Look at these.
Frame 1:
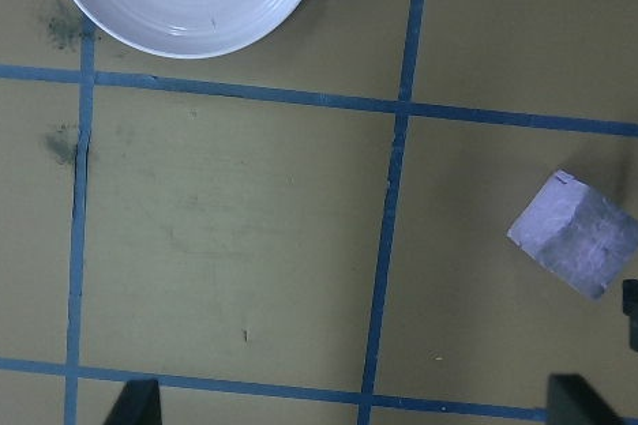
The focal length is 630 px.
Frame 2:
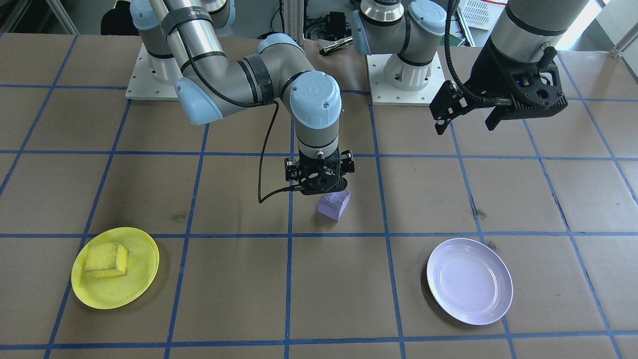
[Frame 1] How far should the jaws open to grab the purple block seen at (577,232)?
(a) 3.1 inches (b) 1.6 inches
a
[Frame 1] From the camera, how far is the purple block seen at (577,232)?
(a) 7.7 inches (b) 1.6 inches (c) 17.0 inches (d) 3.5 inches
c
